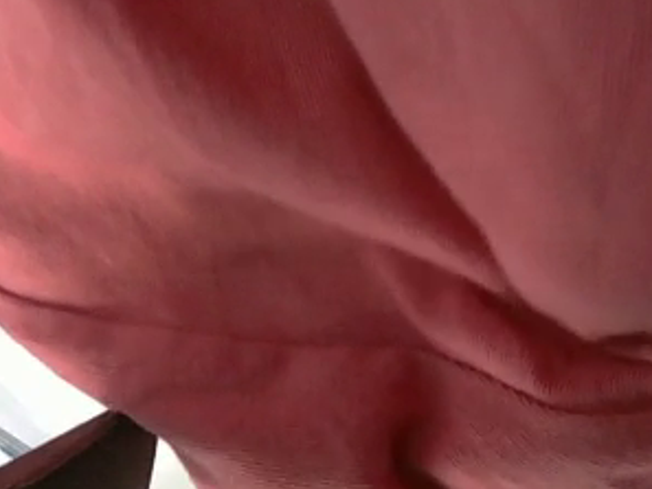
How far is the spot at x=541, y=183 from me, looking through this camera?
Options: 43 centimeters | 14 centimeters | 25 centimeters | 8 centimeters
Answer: 8 centimeters
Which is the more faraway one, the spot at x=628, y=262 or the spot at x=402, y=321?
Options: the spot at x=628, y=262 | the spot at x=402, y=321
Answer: the spot at x=402, y=321
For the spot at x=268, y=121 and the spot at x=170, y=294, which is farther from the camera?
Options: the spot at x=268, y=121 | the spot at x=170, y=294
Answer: the spot at x=170, y=294
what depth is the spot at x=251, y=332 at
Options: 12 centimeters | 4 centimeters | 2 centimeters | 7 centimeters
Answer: 12 centimeters
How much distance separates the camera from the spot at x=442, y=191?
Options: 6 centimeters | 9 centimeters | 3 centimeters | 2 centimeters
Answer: 9 centimeters
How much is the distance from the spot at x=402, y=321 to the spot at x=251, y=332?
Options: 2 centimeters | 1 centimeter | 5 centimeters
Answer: 2 centimeters
